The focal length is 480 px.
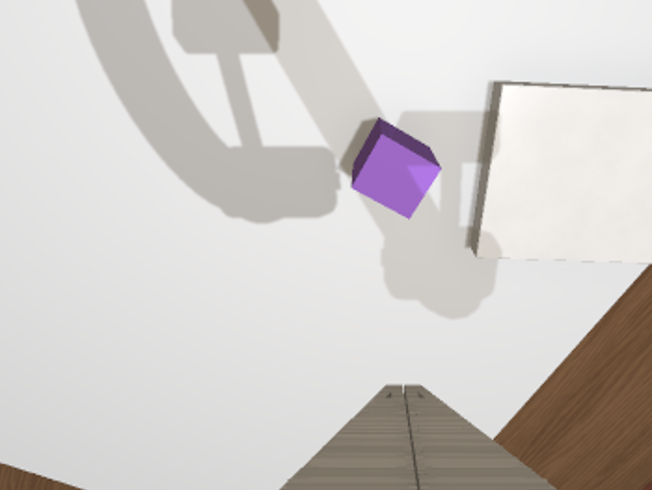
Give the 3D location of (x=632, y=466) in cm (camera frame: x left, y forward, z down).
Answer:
(-109.3, 159.3, 79.2)

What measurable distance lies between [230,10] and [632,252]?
402 mm

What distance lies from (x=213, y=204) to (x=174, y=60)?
12.3 cm

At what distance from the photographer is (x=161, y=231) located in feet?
1.561

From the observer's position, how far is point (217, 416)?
566mm

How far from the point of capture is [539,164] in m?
0.392

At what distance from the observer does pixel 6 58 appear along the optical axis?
42.3cm

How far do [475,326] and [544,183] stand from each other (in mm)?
172

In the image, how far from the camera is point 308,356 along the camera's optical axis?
1.718ft

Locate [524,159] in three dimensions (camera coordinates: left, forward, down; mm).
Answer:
(-166, 392, -71)

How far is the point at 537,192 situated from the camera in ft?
1.319

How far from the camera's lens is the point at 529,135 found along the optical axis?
383 mm

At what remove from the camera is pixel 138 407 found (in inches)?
22.32

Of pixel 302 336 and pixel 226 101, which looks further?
pixel 302 336

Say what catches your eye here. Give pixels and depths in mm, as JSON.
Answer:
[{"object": "block", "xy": [393, 168], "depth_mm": 359}, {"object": "box", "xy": [585, 170], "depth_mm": 391}]

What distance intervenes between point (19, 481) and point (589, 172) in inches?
82.65
